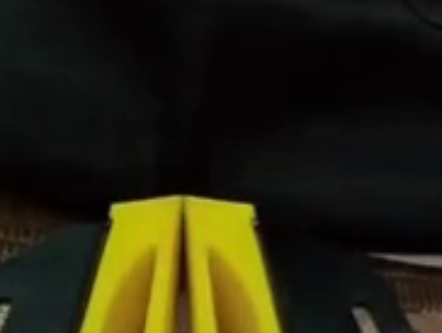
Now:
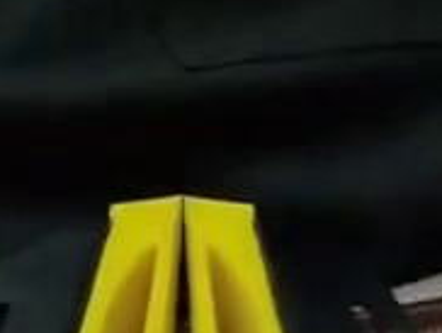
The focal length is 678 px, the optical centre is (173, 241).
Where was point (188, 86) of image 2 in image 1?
[432, 41]
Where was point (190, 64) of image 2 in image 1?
[428, 24]
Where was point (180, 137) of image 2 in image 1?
[420, 84]
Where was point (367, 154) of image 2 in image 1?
out of view
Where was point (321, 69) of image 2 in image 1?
out of view
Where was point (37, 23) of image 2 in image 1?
out of view
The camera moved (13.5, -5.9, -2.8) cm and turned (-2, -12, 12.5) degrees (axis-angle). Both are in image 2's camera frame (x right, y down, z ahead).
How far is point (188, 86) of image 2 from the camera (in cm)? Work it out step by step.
Match in image 1: (432, 41)
Lens distortion: too large to triangulate
Depth by eye ≈ 26.7 cm
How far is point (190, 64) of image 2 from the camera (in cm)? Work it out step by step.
Match in image 1: (428, 24)
Lens distortion: too large to triangulate
Depth by eye ≈ 27.4 cm
